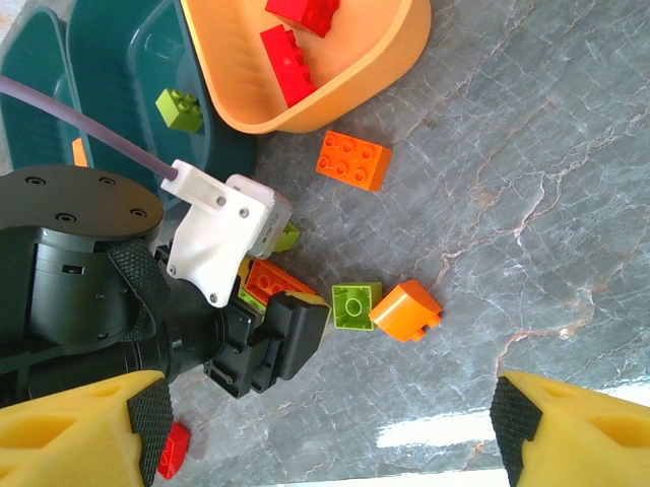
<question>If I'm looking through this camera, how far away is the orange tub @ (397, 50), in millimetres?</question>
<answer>It's 228 mm away.</answer>
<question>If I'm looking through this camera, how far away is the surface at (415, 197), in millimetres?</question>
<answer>It's 278 mm away.</answer>
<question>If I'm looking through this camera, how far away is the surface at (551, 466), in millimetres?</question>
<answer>It's 70 mm away.</answer>
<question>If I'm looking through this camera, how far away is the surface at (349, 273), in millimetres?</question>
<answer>It's 309 mm away.</answer>
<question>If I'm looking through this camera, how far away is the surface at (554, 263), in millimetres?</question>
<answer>It's 235 mm away.</answer>
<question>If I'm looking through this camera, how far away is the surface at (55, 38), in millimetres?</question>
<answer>It's 461 mm away.</answer>
